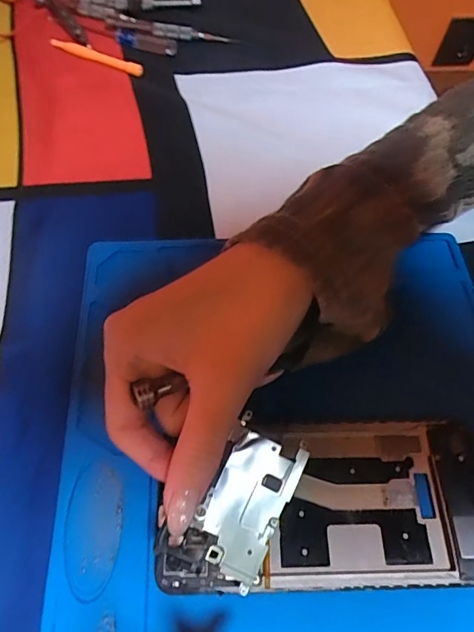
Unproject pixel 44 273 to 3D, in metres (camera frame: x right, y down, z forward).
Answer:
(-0.114, -0.025, 0.269)

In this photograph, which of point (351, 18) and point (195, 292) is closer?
point (195, 292)

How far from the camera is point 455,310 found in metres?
0.27

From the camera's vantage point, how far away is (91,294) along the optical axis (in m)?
0.26

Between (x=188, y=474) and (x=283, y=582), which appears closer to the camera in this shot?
(x=188, y=474)

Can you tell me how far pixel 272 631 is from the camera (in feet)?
0.62

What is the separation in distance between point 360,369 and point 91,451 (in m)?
0.14

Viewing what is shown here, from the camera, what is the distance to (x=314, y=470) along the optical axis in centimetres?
21.7

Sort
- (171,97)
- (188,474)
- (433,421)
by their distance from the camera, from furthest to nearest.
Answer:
(171,97)
(433,421)
(188,474)

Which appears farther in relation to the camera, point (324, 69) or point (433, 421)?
point (324, 69)

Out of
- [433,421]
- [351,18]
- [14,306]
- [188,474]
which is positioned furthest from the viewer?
[351,18]

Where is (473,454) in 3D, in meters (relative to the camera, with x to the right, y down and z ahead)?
(0.114, 0.067, 0.219)

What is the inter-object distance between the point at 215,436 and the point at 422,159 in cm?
16.4

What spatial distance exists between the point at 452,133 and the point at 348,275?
4.69 inches

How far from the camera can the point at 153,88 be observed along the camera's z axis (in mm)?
358

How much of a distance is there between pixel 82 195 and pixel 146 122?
3.30 inches

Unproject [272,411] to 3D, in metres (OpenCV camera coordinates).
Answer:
(0.018, 0.047, 0.225)

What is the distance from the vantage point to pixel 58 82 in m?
0.35

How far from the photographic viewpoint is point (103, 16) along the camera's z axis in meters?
0.39

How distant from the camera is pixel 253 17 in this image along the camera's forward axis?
40.4 centimetres

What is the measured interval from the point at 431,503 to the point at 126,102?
1.096ft

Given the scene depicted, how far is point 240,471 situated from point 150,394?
0.161 feet

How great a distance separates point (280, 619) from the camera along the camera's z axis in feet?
0.62
